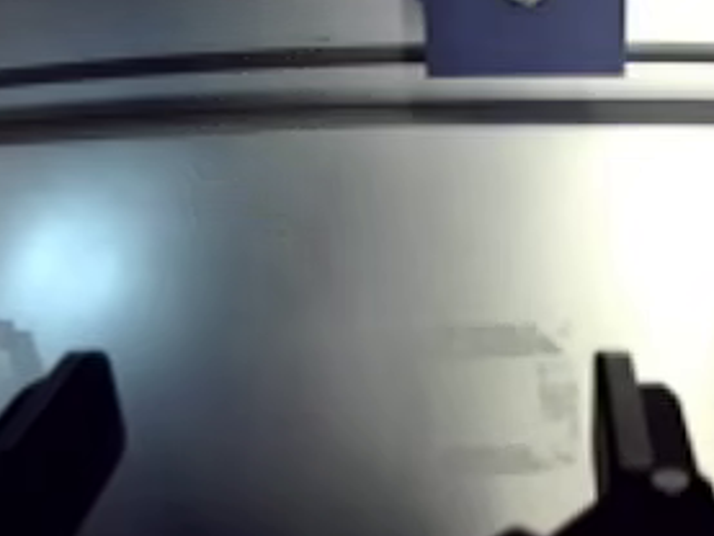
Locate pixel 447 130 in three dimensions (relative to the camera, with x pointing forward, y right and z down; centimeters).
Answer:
(43.8, 4.0, -6.2)

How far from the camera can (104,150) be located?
18.39 inches

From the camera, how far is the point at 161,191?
47.5 centimetres

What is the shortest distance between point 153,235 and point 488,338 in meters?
0.176

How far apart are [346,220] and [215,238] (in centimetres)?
6.7

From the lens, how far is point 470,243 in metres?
0.466

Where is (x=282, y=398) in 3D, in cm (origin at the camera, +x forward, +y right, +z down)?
(53.0, -4.1, 7.0)

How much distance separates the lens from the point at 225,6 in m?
0.435

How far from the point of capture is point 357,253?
478mm

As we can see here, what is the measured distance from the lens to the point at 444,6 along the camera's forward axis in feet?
1.152

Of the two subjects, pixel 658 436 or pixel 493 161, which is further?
pixel 493 161

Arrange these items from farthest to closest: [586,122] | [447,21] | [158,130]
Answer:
[158,130], [586,122], [447,21]

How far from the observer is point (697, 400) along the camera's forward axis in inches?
19.39

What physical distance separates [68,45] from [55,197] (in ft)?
0.255

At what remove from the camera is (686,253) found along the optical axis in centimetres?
45.4

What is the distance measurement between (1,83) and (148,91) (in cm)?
8.2

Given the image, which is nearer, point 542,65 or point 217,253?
point 542,65

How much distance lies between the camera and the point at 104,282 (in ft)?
1.668

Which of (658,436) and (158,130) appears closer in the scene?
(658,436)

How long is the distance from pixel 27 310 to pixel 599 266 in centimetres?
30.6

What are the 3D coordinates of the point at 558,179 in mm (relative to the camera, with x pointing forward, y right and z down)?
(444, 91, -41)

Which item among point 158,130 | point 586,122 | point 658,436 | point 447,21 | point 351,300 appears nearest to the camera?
point 658,436

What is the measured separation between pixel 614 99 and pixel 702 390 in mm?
166
